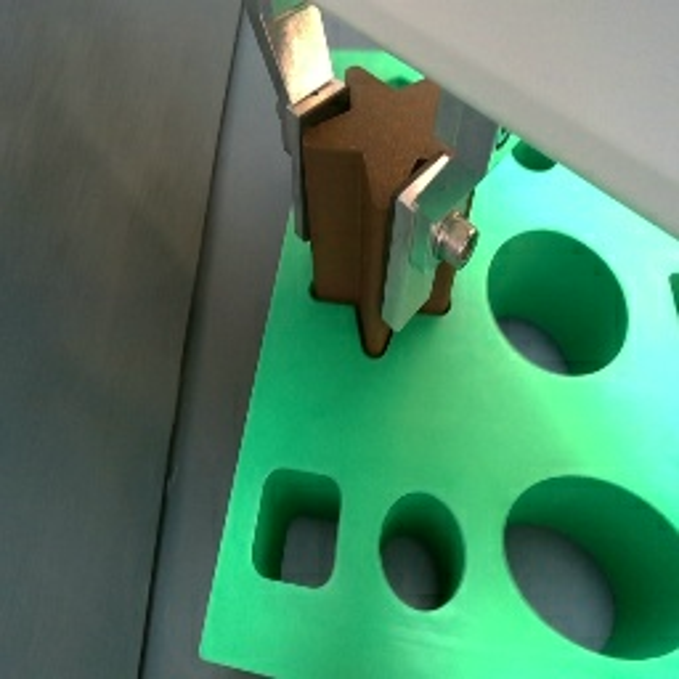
Between point (335, 149) and point (208, 49), the nearer to the camera turns out to be point (335, 149).
Taking depth into account, point (277, 648) and point (420, 157) are 4.5 in apart.
Of the two, point (407, 595) and point (261, 240), the one nearest the camera is point (407, 595).
The Euclidean distance from point (208, 49) to point (261, 240) measures 5.3 in.
Point (277, 648) appears at a camera distance of 4.6 in.
Between point (420, 157) and point (590, 566), the lens is nearest to point (420, 157).
